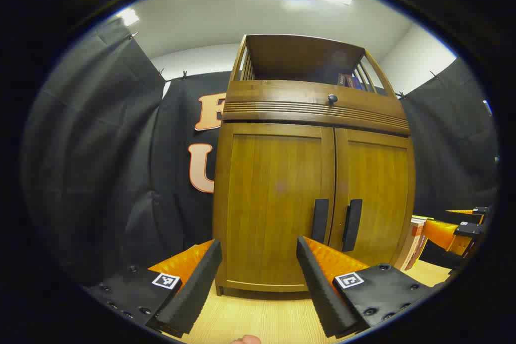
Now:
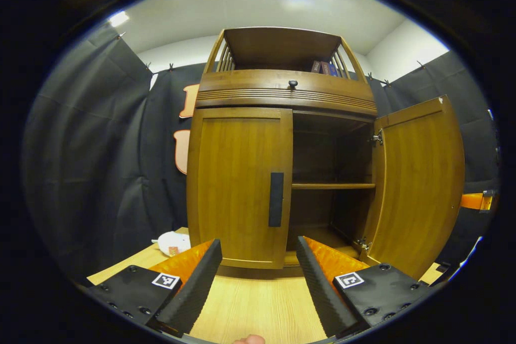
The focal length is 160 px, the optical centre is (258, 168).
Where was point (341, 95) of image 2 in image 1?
[376, 113]
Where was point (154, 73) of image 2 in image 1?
[166, 80]
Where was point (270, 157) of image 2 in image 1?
[311, 180]
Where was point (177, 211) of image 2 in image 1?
[190, 229]
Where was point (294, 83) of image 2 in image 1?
[333, 98]
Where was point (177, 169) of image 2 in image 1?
[192, 185]
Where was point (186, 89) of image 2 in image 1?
[201, 99]
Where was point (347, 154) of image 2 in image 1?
hidden
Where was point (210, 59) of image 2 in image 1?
[235, 67]
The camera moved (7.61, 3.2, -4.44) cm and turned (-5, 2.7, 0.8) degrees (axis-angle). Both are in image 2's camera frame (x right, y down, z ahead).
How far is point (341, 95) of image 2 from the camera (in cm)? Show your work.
Same point in image 1: (376, 113)
Lens distortion: too large to triangulate
Depth by eye ≈ 39.3 cm
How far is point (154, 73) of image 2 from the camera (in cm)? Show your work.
Same point in image 1: (166, 80)
Lens distortion: too large to triangulate
Depth by eye ≈ 92.2 cm
